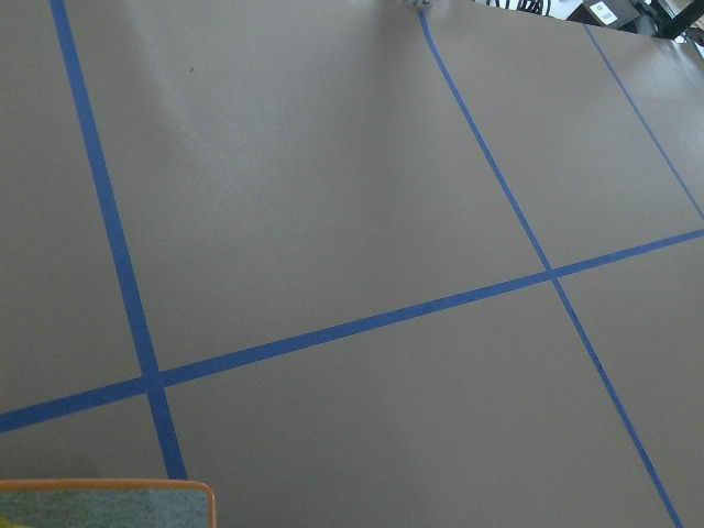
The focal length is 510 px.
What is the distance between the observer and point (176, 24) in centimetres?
44.1

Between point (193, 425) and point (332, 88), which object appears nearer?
point (193, 425)

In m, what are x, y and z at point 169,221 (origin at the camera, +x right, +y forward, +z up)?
(-0.129, 0.361, 0.031)

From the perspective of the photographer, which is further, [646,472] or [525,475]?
[646,472]

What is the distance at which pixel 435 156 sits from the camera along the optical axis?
0.526 metres

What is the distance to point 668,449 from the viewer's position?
49.9 cm

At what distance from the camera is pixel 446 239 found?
482 mm

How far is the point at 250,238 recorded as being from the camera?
1.264 ft

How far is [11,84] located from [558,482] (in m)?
0.511

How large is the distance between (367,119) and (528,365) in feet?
0.913

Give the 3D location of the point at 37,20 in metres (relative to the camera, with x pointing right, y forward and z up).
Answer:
(-0.236, 0.381, 0.185)

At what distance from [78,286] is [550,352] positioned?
399 millimetres

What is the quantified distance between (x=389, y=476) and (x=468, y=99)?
17.14 inches

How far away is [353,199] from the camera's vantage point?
0.450 metres

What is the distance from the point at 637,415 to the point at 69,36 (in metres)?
0.601

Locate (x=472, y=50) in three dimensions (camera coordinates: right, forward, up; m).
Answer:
(0.154, 0.652, 0.276)

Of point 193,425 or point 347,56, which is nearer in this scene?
point 193,425

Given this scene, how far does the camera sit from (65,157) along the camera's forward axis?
34.6 centimetres

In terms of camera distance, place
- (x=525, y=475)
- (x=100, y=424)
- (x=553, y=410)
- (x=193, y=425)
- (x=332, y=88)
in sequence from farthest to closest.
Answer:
(x=332, y=88) → (x=553, y=410) → (x=525, y=475) → (x=193, y=425) → (x=100, y=424)

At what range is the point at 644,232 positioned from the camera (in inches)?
25.79

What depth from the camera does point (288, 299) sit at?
37.8 cm

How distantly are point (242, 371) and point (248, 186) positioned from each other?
148mm

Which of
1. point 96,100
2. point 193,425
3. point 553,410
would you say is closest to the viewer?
point 193,425
